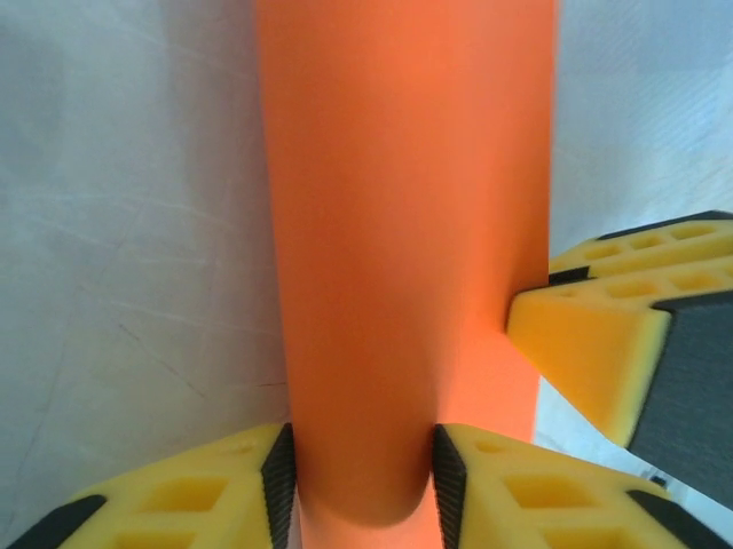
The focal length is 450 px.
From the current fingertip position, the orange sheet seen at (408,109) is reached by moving 0.01 m to the right, 0.06 m up and 0.02 m forward.
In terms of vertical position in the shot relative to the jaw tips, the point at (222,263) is further up.
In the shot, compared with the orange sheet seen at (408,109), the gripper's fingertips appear lower.
